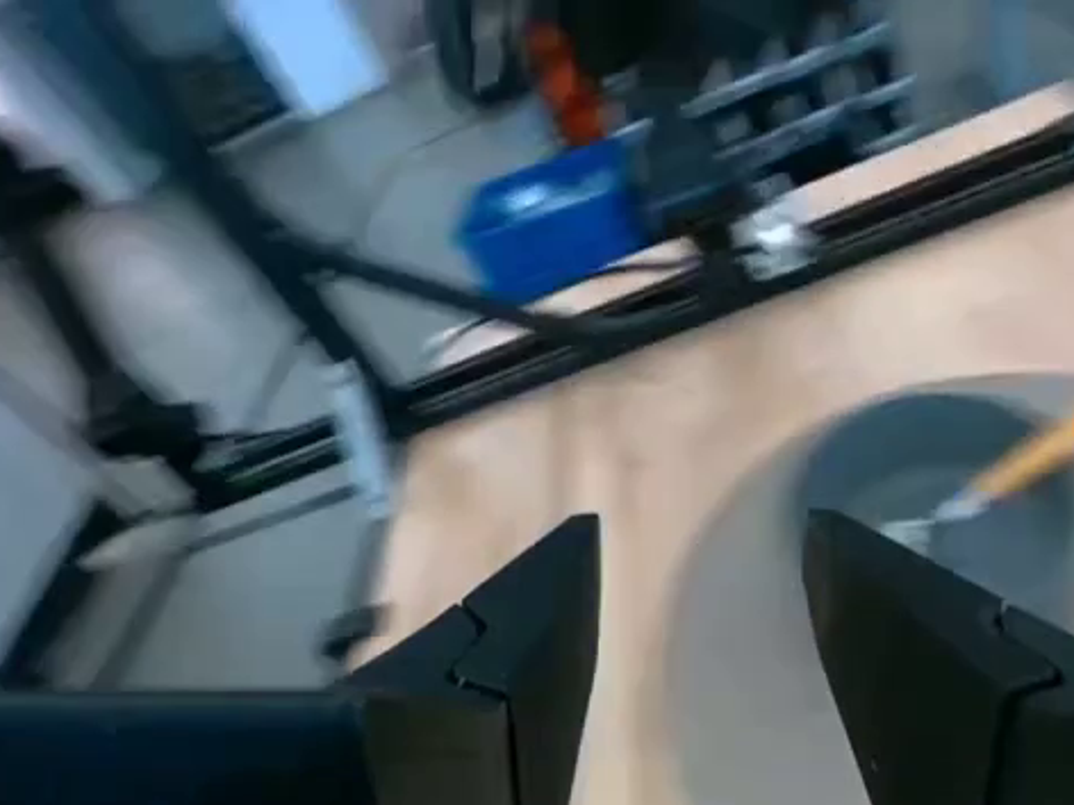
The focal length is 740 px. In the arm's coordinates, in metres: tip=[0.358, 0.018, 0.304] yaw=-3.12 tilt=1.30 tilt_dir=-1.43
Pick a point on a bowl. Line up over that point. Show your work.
Bowl: pixel (943, 483)
Spot straight below the gripper: below the picture
Gap right in the picture ≈ 0.073 m
Gap up in the picture ≈ 0.267 m
Picture right, in the arm's axes = (cos(yaw), sin(yaw)) = (cos(-3.12), sin(-3.12)) = (-1.000, -0.022)
Picture up, in the arm's axes = (-sin(yaw), cos(yaw)) = (0.022, -1.000)
Move = gap right · picture right + gap up · picture up = 0.073 · (-1.000, -0.022) + 0.267 · (0.022, -1.000) = (-0.067, -0.269) m
Target = tip + move = (0.358, 0.018) + (-0.067, -0.269) = (0.291, -0.251) m
Distance to move = √((-0.067)² + (-0.269)²) = 0.277 m
Lined up before the move (within 0.02 m)? 0.277 ≥ 0.02, so no
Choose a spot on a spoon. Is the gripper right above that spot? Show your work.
Spoon: pixel (1063, 433)
Spot straight below the gripper: below the picture
Gap right in the picture ≈ 0.131 m
Gap up in the picture ≈ 0.222 m
Picture right, in the arm's axes = (cos(yaw), sin(yaw)) = (cos(-3.12), sin(-3.12)) = (-1.000, -0.022)
Picture up, in the arm's axes = (-sin(yaw), cos(yaw)) = (0.022, -1.000)
Move = gap right · picture right + gap up · picture up = 0.131 · (-1.000, -0.022) + 0.222 · (0.022, -1.000) = (-0.126, -0.225) m
Target = tip + move = (0.358, 0.018) + (-0.126, -0.225) = (0.232, -0.207) m
Distance to move = √((-0.126)² + (-0.225)²) = 0.258 m
Lined up (within 0.02 m)? 0.258 ≥ 0.02, so no
